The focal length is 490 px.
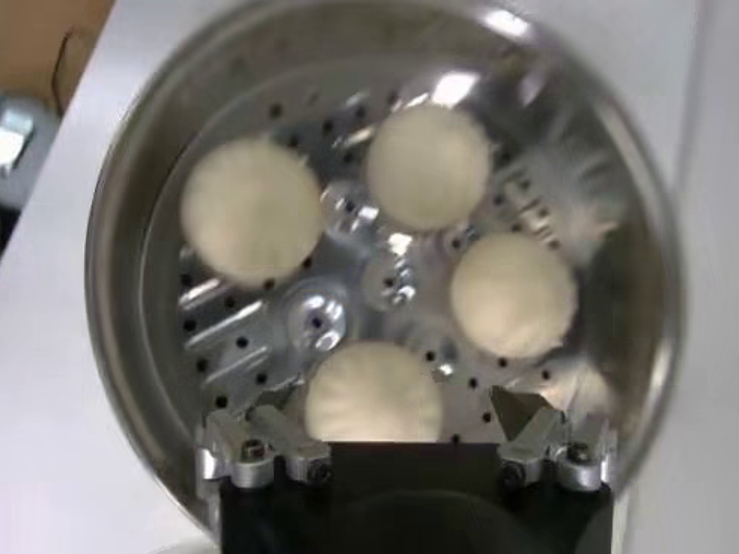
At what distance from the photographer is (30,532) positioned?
367mm

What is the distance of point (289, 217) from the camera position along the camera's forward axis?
0.256 meters

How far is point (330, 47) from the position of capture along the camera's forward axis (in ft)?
0.958

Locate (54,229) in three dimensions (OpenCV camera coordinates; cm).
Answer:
(-25.7, -3.9, 40.3)

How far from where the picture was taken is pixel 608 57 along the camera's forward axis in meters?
0.545

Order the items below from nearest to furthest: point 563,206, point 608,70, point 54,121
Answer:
1. point 563,206
2. point 608,70
3. point 54,121

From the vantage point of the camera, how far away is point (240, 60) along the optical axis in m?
0.256

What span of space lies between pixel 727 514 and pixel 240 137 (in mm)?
549

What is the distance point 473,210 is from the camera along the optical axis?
0.295 metres

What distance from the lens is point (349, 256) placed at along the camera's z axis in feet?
0.984

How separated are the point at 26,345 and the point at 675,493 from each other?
58.7 centimetres

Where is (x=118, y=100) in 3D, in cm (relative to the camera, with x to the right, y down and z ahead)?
(-21.9, -15.4, 42.9)

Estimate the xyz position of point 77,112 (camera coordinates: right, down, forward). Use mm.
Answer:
(-249, -141, 421)

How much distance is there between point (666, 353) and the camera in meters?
0.251

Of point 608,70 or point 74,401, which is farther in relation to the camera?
point 608,70

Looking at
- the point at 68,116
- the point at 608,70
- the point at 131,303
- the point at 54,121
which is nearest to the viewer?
the point at 131,303

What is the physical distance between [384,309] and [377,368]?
1.94 inches

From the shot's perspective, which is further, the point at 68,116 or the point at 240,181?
the point at 68,116

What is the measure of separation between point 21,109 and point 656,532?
1.154m

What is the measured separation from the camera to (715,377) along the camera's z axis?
480mm

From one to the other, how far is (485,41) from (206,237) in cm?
19.4

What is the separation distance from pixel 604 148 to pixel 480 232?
0.086 metres

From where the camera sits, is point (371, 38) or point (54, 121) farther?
point (54, 121)
